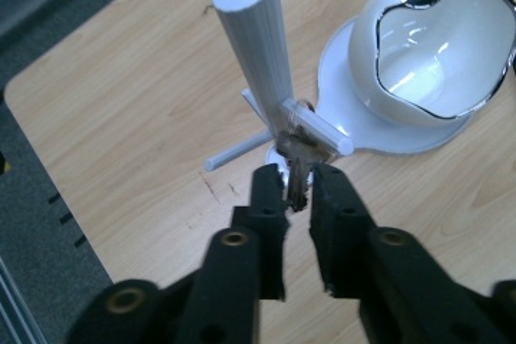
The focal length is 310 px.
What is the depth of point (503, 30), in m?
0.261
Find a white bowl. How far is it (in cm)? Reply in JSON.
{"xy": [432, 50], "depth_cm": 32.2}
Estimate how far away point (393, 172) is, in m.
0.325
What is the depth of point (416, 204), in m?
0.317
